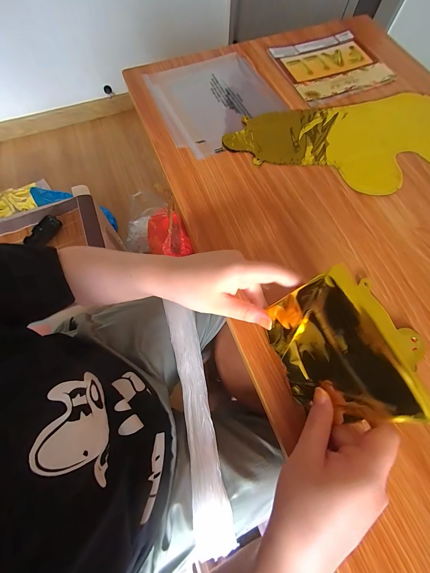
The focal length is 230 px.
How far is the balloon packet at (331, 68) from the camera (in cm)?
44.9
